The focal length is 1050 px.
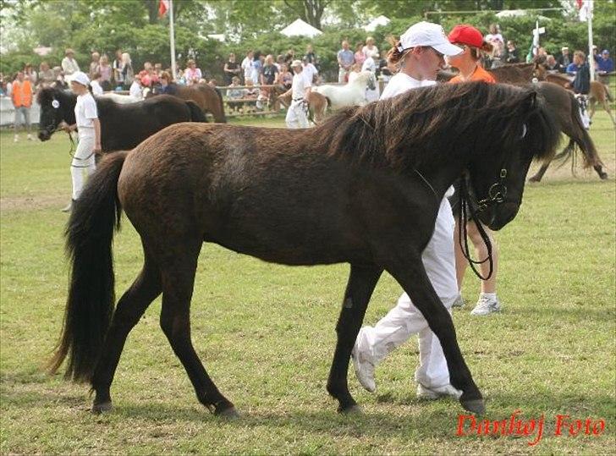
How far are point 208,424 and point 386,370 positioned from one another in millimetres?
1534

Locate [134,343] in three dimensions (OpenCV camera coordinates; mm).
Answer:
(-1304, 869, 7859)

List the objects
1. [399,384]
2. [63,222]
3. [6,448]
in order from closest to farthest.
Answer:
1. [6,448]
2. [399,384]
3. [63,222]

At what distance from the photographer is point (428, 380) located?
6117mm

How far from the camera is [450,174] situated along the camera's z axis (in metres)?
5.73

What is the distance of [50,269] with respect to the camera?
448 inches

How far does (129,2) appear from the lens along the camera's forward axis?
65688 mm

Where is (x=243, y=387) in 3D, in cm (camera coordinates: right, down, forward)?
(-41, 100, 657)

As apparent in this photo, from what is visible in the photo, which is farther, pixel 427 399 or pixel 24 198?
pixel 24 198

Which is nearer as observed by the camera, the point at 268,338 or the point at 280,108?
the point at 268,338

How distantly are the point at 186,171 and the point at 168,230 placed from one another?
0.34 metres

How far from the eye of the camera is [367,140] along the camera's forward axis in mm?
5668

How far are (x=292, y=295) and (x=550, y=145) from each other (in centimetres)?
429

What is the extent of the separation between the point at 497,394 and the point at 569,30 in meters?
38.5

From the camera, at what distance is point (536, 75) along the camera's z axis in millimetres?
23500

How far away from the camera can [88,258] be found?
6.25m

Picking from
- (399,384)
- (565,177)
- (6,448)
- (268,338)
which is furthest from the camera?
(565,177)

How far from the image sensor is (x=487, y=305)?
333 inches

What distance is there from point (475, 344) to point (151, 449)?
114 inches

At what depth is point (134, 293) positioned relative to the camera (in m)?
6.12

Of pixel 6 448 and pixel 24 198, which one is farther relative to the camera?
pixel 24 198

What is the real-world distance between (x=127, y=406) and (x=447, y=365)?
74.5 inches

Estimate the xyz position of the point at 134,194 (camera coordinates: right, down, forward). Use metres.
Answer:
(-0.97, -0.19, 5.86)
